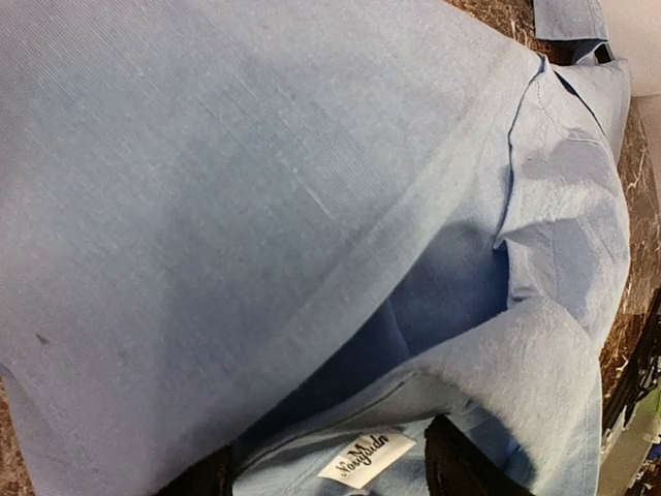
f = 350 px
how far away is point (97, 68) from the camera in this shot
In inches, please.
4.0 in
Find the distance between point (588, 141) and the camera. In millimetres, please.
167 mm
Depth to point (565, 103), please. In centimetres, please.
16.6 cm
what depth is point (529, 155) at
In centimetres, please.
13.6 cm
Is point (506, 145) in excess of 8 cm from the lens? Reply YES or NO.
YES
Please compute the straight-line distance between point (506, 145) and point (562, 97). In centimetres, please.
8.6 cm
